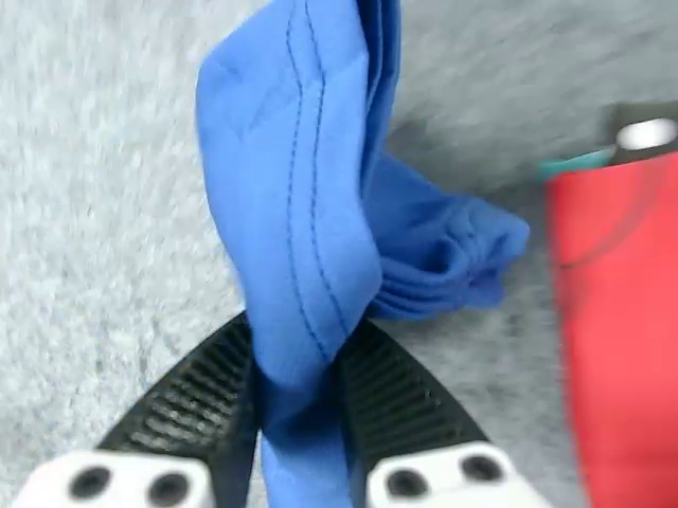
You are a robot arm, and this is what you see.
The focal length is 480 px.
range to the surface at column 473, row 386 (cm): 24.8
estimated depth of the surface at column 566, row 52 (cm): 23.0
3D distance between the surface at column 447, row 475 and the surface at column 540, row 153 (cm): 19.8
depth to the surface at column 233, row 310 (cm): 28.1
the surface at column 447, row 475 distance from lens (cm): 7.5
